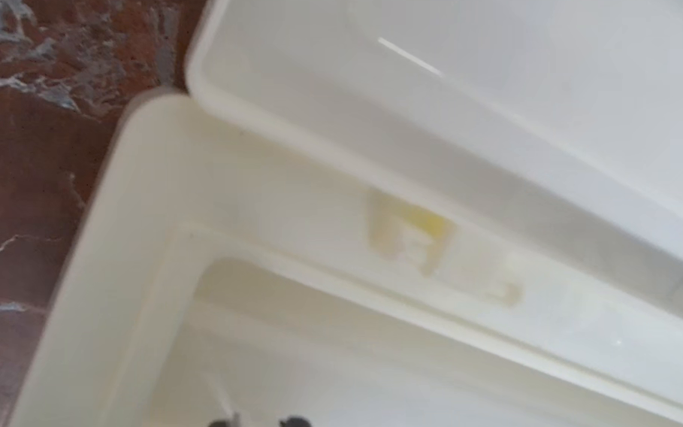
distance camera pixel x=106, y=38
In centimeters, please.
~13.2 centimeters
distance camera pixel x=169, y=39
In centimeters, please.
~13.9 centimeters
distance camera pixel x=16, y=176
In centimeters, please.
~13.1 centimeters
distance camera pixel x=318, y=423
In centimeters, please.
~15.7 centimeters
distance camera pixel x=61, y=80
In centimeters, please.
~13.0 centimeters
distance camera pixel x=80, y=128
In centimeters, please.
~13.5 centimeters
